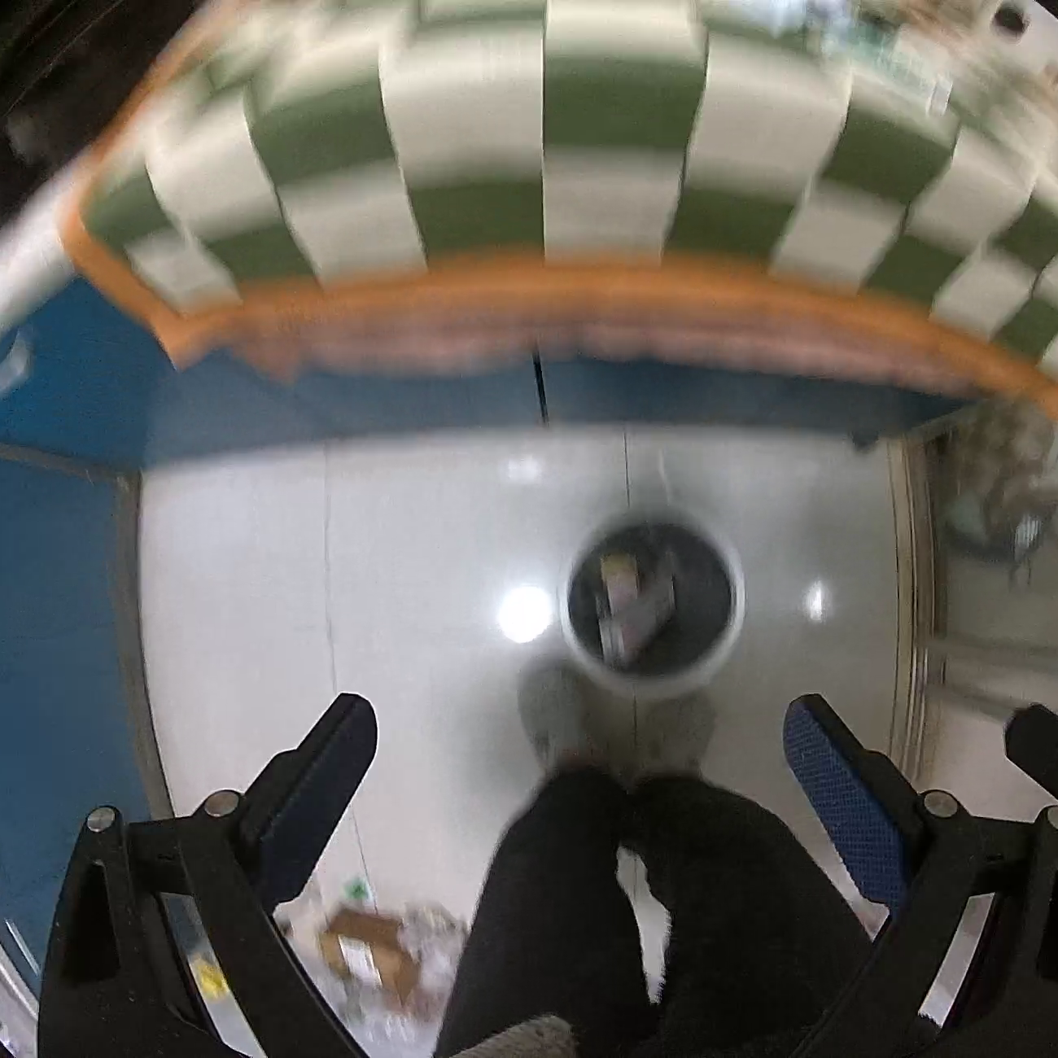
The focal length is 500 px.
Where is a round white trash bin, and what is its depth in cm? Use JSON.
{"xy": [724, 648], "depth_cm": 64.0}
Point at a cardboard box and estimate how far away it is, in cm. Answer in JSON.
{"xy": [370, 949], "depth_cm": 73.2}
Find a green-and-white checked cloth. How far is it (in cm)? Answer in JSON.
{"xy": [574, 147], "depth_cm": 20.5}
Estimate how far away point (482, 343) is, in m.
0.408
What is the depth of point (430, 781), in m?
0.903
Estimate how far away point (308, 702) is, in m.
0.909
